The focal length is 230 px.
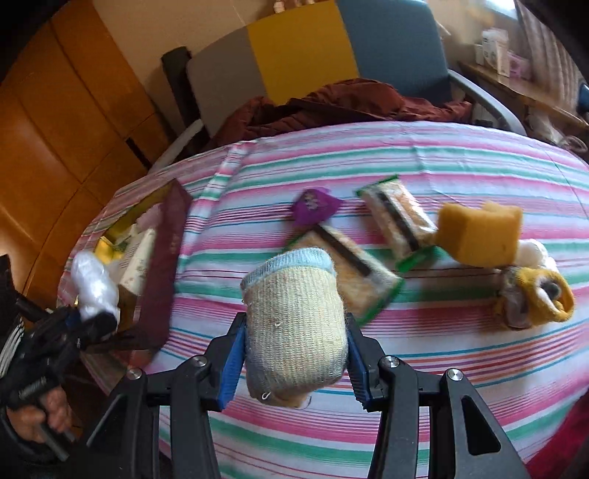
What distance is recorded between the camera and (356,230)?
0.761 feet

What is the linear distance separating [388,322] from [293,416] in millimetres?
109

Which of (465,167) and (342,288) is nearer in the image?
(342,288)

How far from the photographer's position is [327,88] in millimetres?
439

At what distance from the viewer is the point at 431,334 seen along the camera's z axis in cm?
15.1

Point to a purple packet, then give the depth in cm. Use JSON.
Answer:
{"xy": [315, 205], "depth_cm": 22.8}

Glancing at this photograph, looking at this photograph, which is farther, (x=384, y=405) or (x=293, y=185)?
(x=293, y=185)

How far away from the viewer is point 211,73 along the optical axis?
0.724 metres

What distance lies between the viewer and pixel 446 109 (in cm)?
35.5

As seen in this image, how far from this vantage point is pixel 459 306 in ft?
0.502

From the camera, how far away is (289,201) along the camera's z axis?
0.288 metres

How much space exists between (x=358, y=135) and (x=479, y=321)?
1.086 ft

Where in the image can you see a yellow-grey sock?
[534,299]

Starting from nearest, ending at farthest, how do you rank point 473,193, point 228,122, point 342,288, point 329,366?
point 329,366
point 342,288
point 473,193
point 228,122

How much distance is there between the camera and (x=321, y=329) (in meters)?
0.091

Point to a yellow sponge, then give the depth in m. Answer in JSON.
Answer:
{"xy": [479, 236], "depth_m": 0.124}

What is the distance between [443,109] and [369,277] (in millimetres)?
498

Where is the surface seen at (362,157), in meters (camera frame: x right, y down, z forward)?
(0.102, -0.147, 0.298)

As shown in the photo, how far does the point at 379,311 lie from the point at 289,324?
113mm

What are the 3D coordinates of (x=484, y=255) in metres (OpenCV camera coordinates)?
(0.147, -0.002, 0.129)
